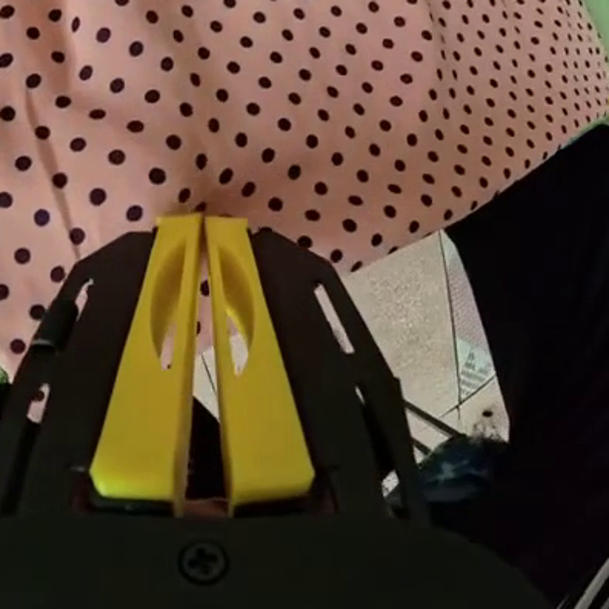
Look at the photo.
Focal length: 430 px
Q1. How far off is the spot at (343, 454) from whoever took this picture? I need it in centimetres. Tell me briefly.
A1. Maybe 7.4 cm.

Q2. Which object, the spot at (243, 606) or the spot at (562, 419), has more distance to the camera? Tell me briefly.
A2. The spot at (562, 419) is the more distant one.

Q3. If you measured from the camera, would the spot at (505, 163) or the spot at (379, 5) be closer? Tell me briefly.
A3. The spot at (379, 5) is in front.

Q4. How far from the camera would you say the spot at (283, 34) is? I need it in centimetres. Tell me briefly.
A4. The spot at (283, 34) sits about 19.2 cm away.

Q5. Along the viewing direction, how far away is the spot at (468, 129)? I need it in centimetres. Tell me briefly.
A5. 24.8 cm or so.

